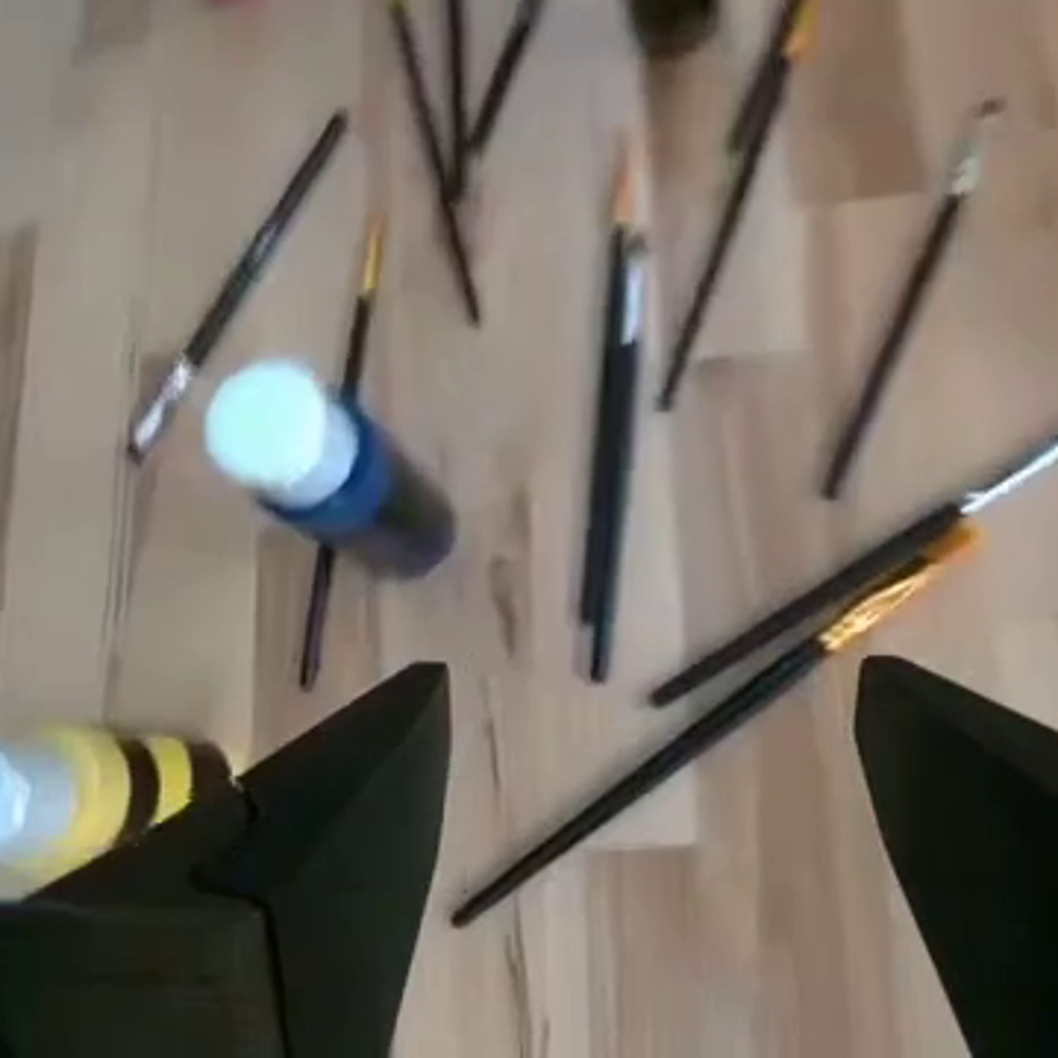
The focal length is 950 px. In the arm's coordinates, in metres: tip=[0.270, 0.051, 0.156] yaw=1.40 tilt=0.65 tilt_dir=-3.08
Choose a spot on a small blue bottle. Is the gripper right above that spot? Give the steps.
Small blue bottle: at (298, 442)
Where the gripper would land: (720, 753)
Offset right in the image ≈ -0.083 m
Offset up in the image ≈ 0.059 m
Image right, in the arm's axes = (cos(yaw), sin(yaw)) = (cos(1.40), sin(1.40)) = (0.170, 0.985)
Image up, in the arm's axes = (-sin(yaw), cos(yaw)) = (-0.985, 0.170)
Move = offset right · image right + offset up · image up = -0.083 · (0.170, 0.985) + 0.059 · (-0.985, 0.170) = (-0.072, -0.072) m
Target = tip + move = (0.270, 0.051) + (-0.072, -0.072) = (0.198, -0.021) m
Distance to move = √((-0.072)² + (-0.072)²) = 0.102 m
Lined up (within 0.02 m)? 0.102 ≥ 0.02, so no
